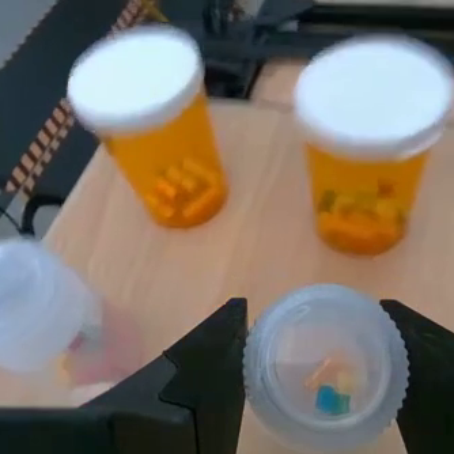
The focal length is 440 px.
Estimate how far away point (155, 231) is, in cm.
19.1
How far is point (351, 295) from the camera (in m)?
0.089
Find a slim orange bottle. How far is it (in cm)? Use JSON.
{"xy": [135, 87], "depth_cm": 14.1}
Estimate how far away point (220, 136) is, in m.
0.219
